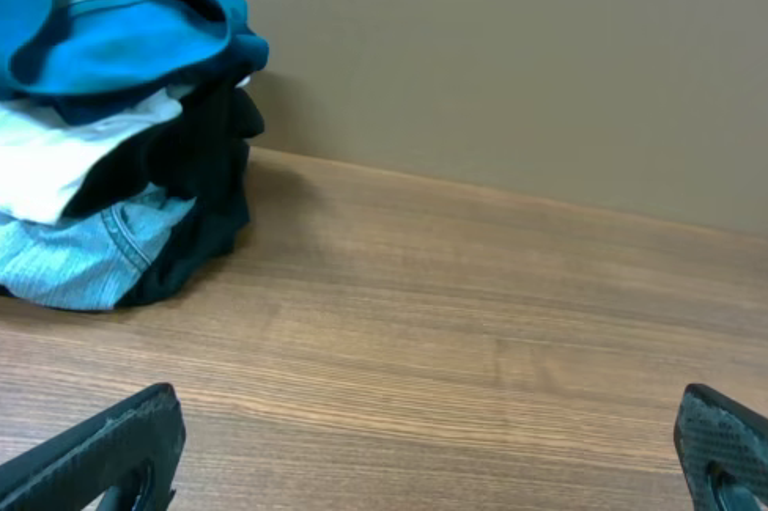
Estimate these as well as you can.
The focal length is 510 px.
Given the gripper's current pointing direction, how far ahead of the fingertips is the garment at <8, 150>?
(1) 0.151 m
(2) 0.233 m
2
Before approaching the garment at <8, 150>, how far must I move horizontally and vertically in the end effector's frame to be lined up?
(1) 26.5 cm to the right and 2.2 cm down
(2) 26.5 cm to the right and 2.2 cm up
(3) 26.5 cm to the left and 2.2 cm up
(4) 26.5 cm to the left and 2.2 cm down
4
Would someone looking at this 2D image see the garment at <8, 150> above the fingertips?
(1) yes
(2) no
1
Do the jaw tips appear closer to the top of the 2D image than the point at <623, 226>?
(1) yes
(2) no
2
